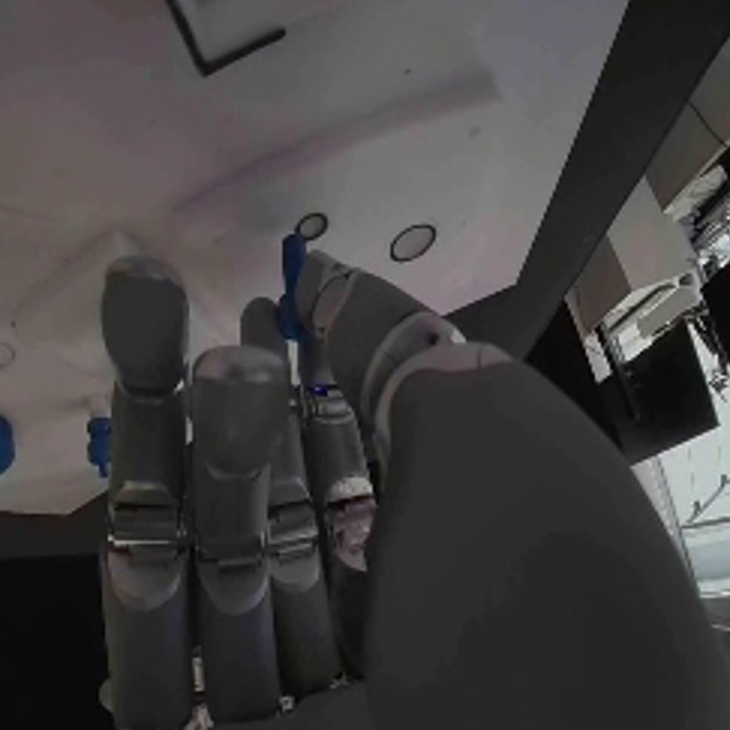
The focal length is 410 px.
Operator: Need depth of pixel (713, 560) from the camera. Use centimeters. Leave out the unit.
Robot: 275.2
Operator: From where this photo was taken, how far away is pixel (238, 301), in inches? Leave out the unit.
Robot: 6.4
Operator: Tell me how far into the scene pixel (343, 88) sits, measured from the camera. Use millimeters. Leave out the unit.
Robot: 107
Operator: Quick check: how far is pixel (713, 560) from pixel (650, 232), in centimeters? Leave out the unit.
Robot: 328.3
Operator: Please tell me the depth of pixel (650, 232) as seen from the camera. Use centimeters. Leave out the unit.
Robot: 126.1
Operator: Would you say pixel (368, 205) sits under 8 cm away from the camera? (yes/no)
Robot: no
